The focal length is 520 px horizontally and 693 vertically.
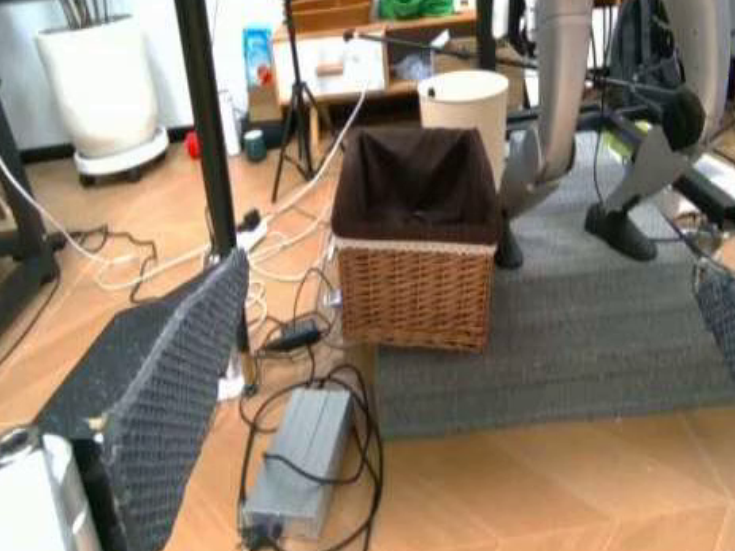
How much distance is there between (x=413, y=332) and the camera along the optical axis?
41.29 inches

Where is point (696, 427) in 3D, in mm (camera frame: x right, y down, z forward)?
(658, 229, 971)

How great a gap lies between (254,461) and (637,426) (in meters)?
0.787

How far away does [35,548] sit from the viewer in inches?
2.41

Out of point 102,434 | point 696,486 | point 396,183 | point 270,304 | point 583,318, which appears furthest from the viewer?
point 270,304

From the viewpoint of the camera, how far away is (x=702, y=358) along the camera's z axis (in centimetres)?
96.2

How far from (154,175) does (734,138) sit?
247.1cm

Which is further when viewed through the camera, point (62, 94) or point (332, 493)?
point (62, 94)

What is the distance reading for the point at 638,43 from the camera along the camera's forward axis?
218.1 centimetres

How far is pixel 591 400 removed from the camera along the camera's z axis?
1012 mm

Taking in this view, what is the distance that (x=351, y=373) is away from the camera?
123.7cm

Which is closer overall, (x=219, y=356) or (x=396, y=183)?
(x=219, y=356)

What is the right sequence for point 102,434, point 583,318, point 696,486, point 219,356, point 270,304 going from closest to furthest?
1. point 102,434
2. point 219,356
3. point 696,486
4. point 583,318
5. point 270,304

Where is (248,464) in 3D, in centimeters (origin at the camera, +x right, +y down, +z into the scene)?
(-24.1, 29.0, 109.0)

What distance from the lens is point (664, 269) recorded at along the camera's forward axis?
115.4 centimetres

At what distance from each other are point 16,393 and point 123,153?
45.17 inches

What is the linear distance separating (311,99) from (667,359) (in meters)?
1.748

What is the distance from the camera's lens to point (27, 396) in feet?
4.457

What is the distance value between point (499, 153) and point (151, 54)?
191.1cm

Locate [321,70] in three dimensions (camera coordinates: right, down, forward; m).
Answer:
(-0.197, -0.682, 2.281)

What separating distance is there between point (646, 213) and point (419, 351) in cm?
75.7

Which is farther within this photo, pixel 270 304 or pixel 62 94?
pixel 62 94

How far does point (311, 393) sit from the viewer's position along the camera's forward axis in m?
1.136
